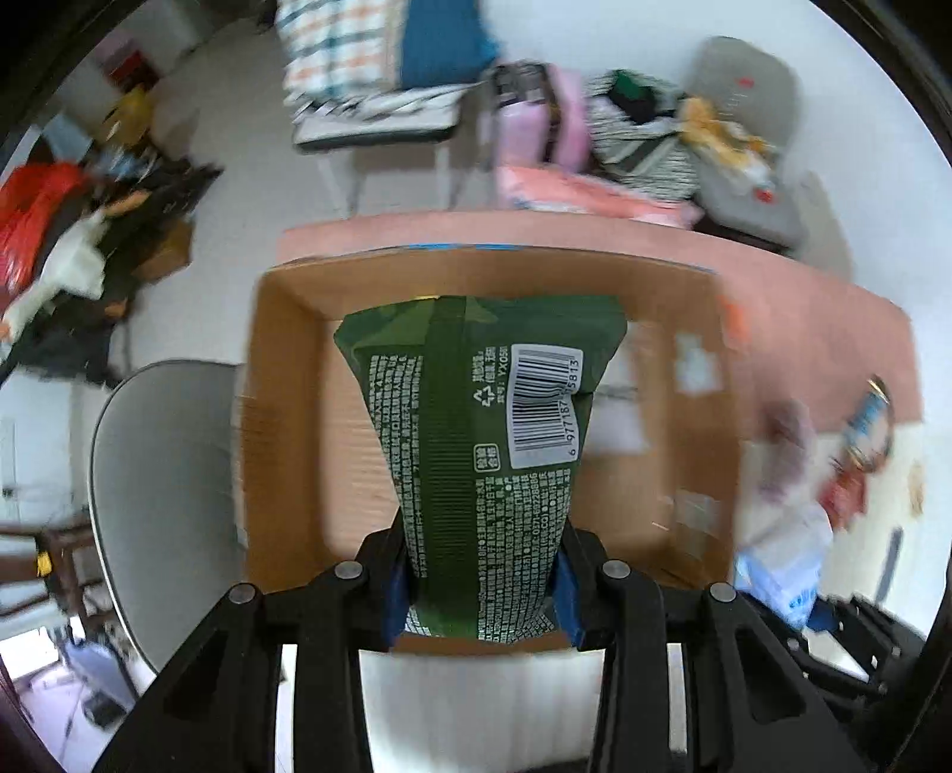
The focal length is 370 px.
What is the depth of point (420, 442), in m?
0.092
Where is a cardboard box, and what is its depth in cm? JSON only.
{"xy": [315, 478], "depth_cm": 29.3}
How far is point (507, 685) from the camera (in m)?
0.299
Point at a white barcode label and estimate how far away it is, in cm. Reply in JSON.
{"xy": [543, 374], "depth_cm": 9.7}
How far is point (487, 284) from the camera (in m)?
0.267
